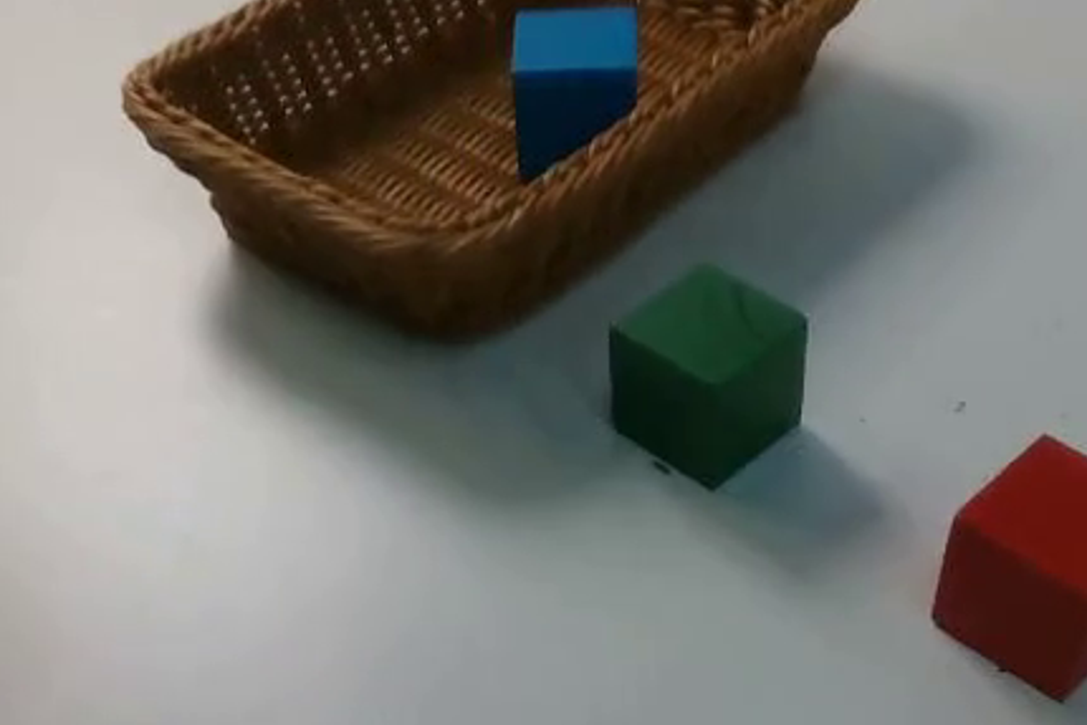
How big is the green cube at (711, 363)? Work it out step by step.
Actual span ≈ 6.6 cm
Edges: (658, 455), (755, 290)
Span in the image = √((755 - 658)² + (455 - 290)²) = 191 px
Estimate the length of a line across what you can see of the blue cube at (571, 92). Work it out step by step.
Actual span ≈ 4.8 cm
Edges: (514, 92), (635, 92)
Span in the image = 635 - 514 = 121 px
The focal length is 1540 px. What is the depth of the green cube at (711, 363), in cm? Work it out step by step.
Distance = focal length × actual span / span in the image = 1540 × 6.6 / 191 = 53.2 cm
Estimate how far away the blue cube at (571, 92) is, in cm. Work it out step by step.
Distance = focal length × actual span / span in the image = 1540 × 4.8 / 121 = 61.1 cm
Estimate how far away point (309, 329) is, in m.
0.613
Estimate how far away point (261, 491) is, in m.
0.554
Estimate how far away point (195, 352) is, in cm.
60.5
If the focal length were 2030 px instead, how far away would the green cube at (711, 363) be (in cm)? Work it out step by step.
Distance = focal length × actual span / span in the image = 2030 × 6.6 / 191 = 70.1 cm
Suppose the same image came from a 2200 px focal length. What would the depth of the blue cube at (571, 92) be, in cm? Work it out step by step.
Distance = focal length × actual span / span in the image = 2200 × 4.8 / 121 = 87.3 cm
